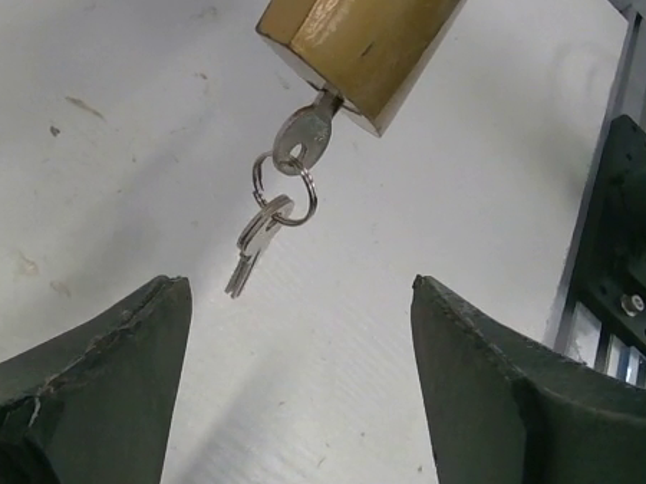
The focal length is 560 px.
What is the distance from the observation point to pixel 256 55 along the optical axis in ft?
0.88

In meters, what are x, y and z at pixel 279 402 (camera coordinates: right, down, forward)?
(-0.016, 0.058, 0.207)

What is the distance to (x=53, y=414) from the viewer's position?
67 mm

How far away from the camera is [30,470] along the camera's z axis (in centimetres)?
6.2

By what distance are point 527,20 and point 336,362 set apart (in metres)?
0.34

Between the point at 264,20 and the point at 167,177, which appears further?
the point at 167,177

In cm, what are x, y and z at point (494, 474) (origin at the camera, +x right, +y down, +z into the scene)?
(2.4, 3.3, 8.2)

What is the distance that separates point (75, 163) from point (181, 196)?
4.1cm

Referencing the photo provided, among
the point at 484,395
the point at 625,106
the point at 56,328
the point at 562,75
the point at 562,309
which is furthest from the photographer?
the point at 625,106

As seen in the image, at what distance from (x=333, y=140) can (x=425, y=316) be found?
0.16m

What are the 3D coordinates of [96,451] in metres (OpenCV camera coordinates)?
(-0.033, 0.031, 0.082)

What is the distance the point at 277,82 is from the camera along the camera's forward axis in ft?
0.88

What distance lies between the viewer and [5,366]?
0.281 feet

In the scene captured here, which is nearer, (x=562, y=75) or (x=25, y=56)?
(x=25, y=56)

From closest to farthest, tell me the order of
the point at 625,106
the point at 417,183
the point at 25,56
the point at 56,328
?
the point at 56,328 < the point at 25,56 < the point at 417,183 < the point at 625,106

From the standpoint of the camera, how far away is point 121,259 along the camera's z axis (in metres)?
0.20

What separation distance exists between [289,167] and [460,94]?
0.24 meters

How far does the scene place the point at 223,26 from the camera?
0.867 ft

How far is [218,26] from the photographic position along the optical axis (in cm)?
26.3

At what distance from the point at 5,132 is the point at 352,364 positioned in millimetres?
156

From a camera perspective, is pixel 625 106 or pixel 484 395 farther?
pixel 625 106

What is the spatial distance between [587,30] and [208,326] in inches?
17.66

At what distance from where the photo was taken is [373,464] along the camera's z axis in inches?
8.58
